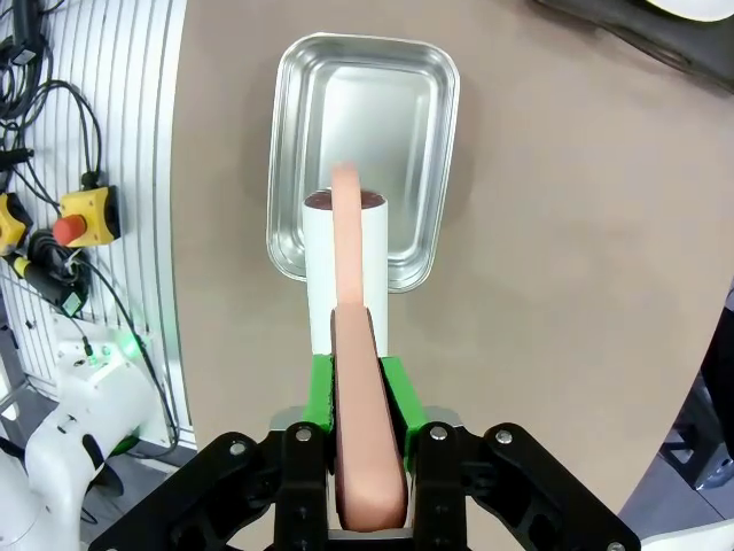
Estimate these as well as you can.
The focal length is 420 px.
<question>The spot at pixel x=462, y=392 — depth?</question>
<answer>The spot at pixel x=462, y=392 sits about 15.8 in away.</answer>
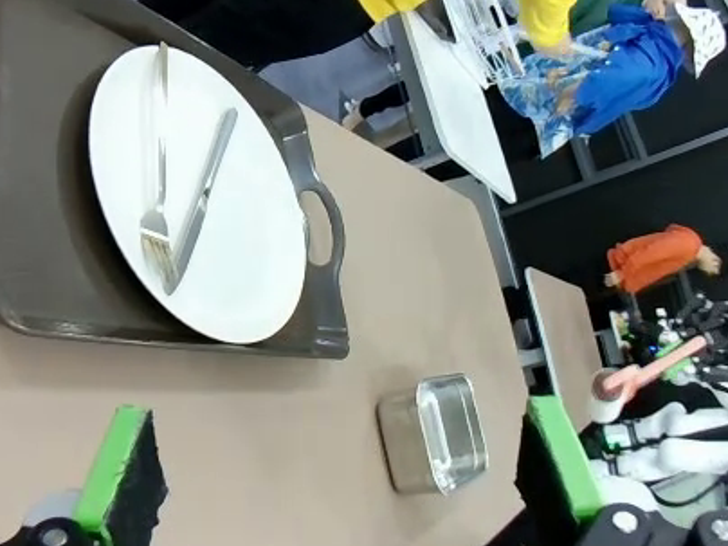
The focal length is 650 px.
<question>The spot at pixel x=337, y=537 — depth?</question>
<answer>The spot at pixel x=337, y=537 sits about 22.1 in away.</answer>
